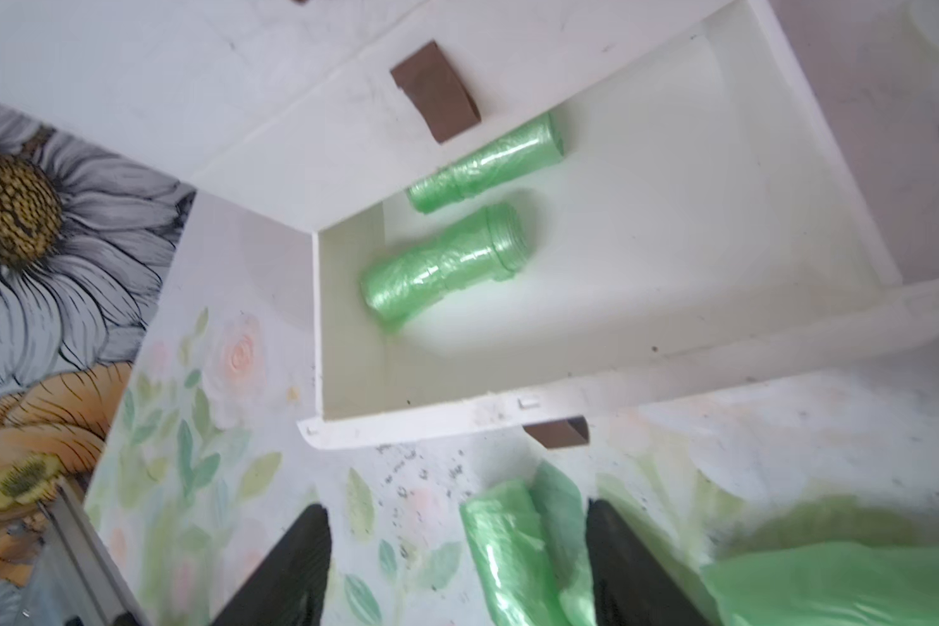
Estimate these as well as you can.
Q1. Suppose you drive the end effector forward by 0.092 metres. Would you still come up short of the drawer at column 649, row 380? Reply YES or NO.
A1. NO

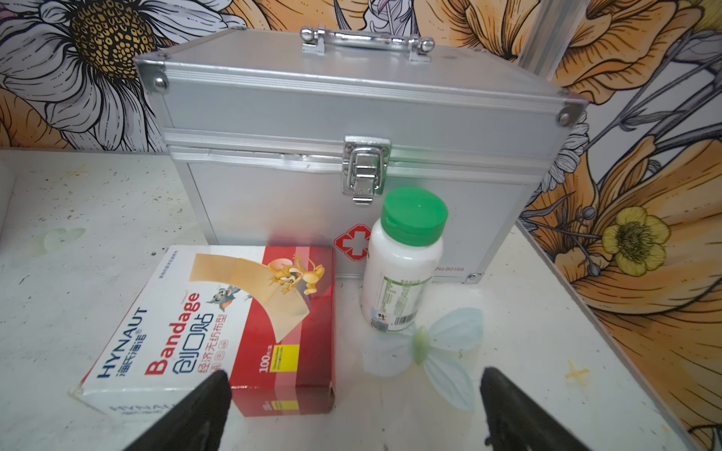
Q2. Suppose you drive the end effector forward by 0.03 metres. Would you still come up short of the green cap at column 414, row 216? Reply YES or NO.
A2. YES

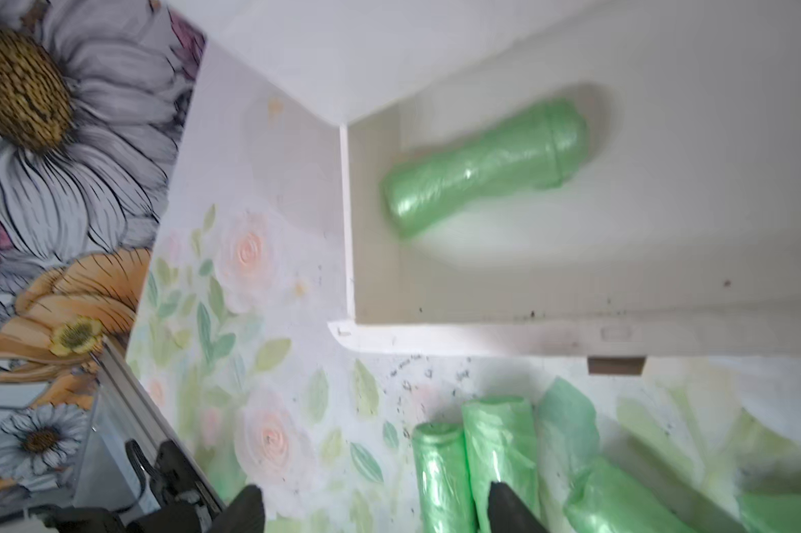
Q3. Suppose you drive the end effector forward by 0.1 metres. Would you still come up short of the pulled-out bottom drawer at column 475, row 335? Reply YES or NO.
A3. NO

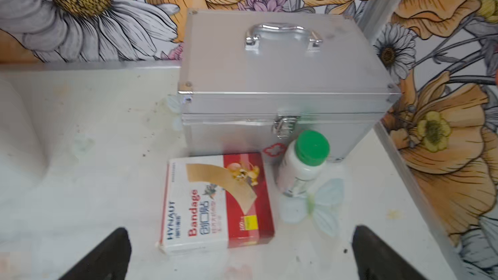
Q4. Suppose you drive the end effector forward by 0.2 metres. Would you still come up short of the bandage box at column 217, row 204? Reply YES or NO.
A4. NO

